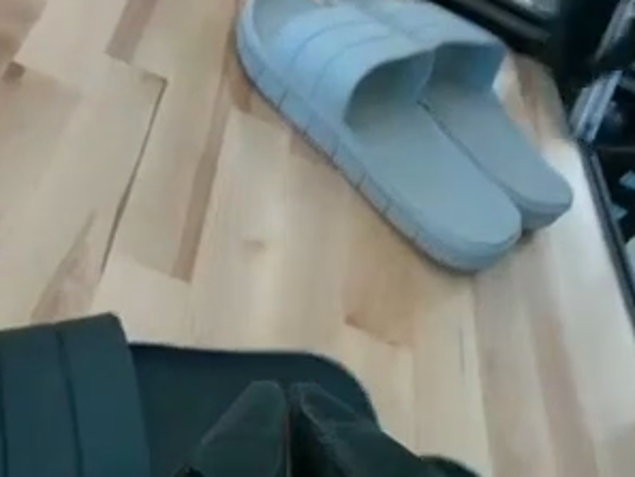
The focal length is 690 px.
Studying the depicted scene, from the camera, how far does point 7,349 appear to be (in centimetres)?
24.0

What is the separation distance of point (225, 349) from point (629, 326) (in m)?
0.34

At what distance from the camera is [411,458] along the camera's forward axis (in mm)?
78

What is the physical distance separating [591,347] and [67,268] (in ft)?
1.15

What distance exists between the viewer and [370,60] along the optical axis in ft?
1.56

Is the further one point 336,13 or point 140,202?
point 336,13

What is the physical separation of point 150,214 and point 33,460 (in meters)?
0.18

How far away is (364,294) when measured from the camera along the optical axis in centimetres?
41.3

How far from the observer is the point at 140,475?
0.23 meters

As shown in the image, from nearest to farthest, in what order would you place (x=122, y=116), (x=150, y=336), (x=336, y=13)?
(x=150, y=336) → (x=122, y=116) → (x=336, y=13)

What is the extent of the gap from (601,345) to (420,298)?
0.15 meters

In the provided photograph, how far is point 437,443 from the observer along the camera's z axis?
0.37 meters

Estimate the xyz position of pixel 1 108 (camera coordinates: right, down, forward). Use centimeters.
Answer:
(-17.6, -7.3, 36.9)

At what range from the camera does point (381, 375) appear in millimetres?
380

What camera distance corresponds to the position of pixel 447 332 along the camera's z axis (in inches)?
16.84

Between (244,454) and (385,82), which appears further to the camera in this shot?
(385,82)

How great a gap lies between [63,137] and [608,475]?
0.37 m

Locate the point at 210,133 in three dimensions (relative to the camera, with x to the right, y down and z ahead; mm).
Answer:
(-69, -66, 440)

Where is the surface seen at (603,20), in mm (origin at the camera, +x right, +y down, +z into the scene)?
(191, -147, 510)

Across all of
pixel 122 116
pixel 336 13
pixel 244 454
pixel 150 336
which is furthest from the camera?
pixel 336 13

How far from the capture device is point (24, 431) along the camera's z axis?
0.22 m

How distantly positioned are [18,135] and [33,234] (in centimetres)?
6.8
